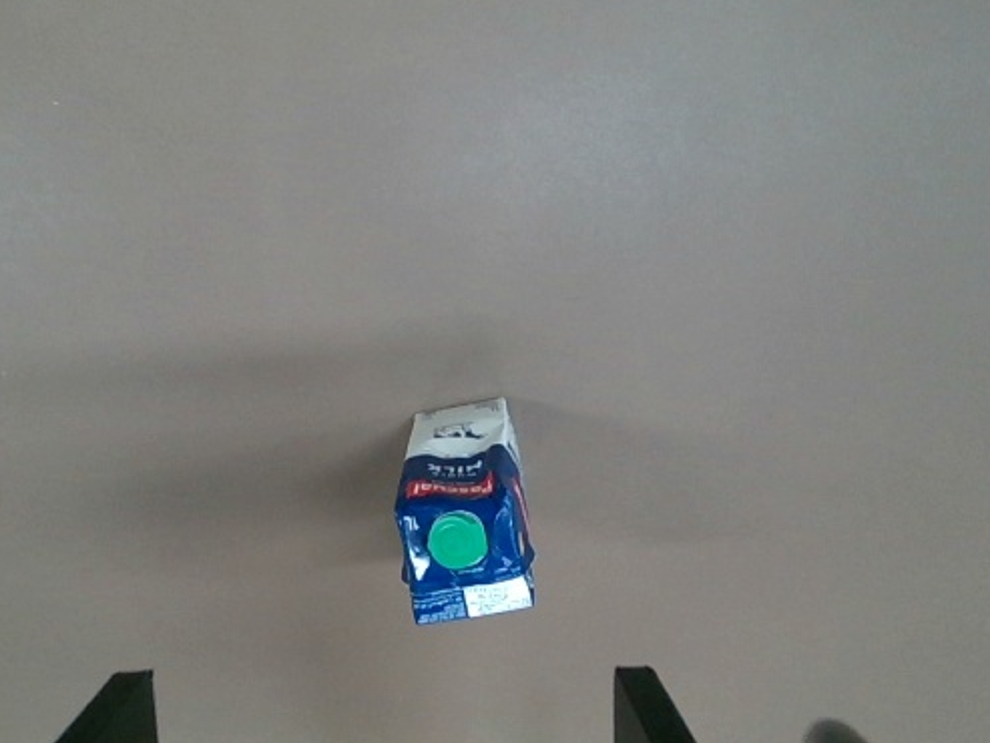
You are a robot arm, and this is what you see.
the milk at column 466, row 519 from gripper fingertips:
28 centimetres
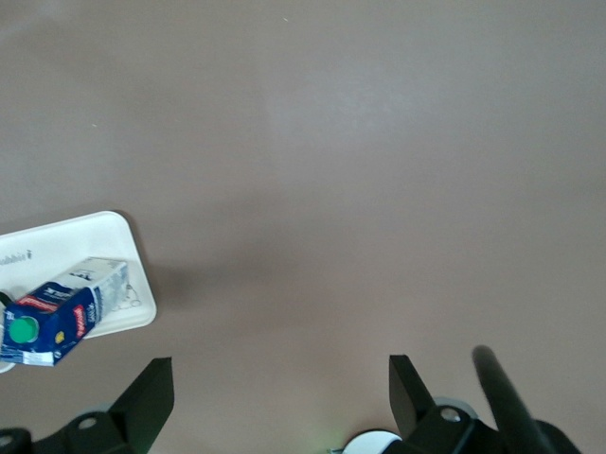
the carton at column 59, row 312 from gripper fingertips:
45 centimetres
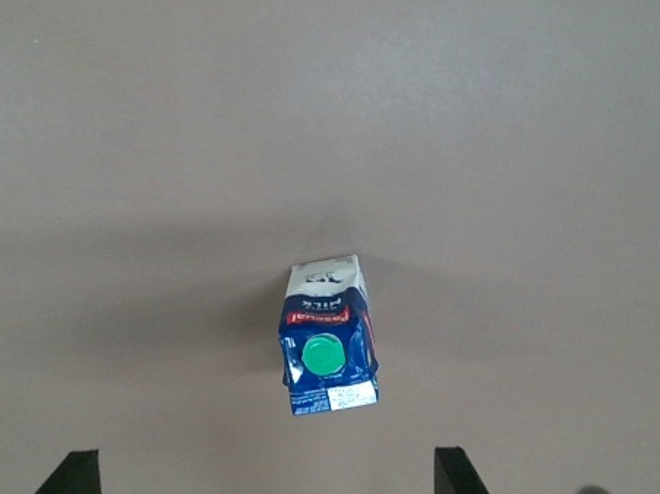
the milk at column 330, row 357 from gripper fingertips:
28 centimetres
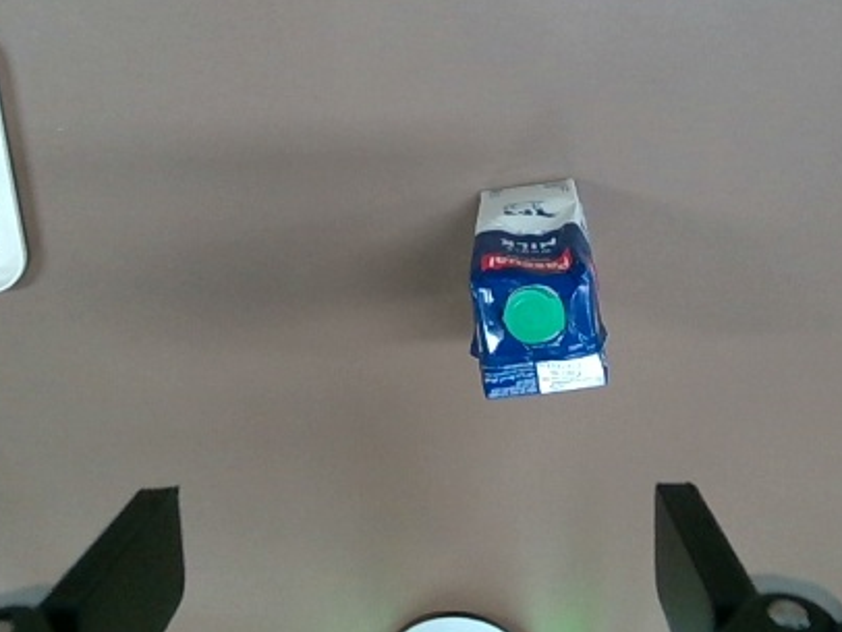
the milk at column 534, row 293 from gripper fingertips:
29 centimetres
